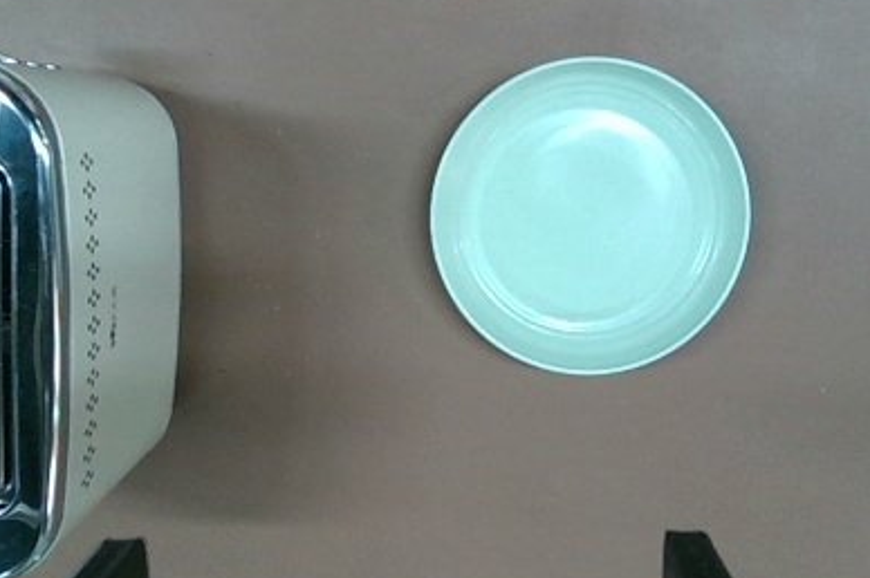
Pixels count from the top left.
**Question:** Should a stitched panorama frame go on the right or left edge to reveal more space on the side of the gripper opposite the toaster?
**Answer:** right

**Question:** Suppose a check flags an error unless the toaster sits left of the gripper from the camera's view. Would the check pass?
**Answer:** yes

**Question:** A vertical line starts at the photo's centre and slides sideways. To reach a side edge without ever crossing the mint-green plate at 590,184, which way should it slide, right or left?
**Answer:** left

